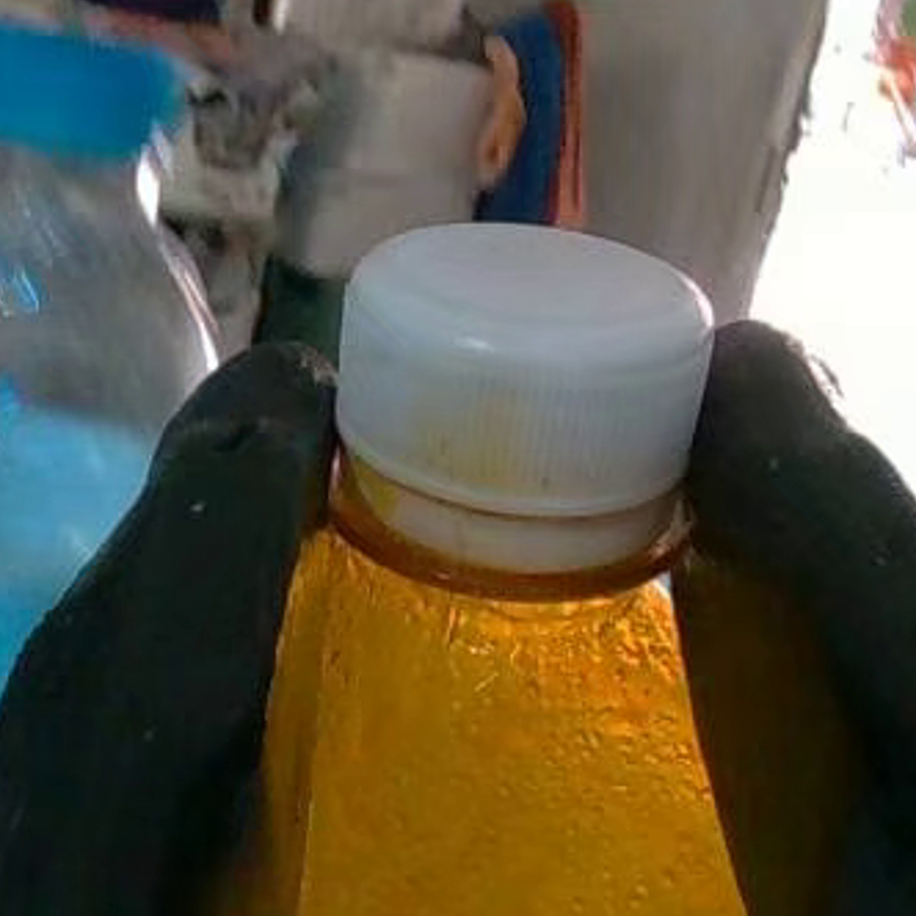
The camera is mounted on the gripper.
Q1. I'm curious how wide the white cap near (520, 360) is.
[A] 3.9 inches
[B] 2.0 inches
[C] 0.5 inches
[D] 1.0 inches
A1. D

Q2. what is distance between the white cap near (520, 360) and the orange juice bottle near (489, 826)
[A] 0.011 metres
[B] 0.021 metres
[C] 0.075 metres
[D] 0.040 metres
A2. D

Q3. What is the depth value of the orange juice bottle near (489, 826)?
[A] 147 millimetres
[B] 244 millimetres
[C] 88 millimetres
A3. C

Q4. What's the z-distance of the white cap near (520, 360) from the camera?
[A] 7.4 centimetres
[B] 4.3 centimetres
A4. A

